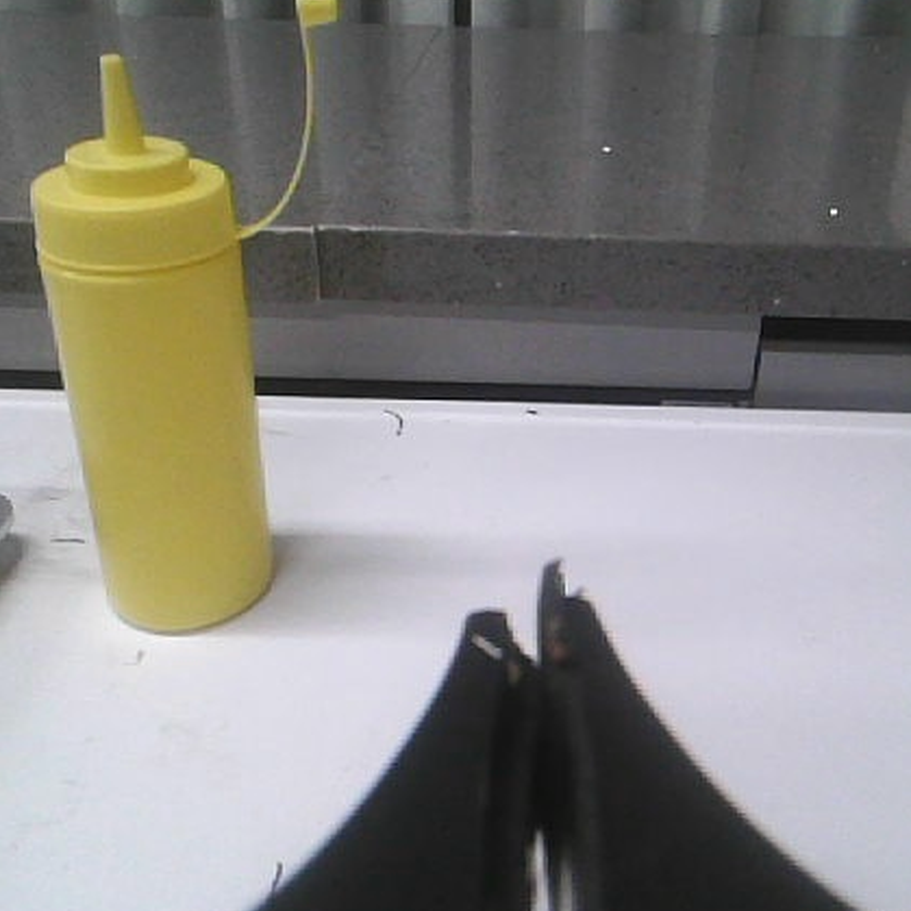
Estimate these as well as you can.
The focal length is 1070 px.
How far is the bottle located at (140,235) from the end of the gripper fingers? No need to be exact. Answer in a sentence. The bottle located at (140,235) is located 25 cm from the end effector's fingertips.
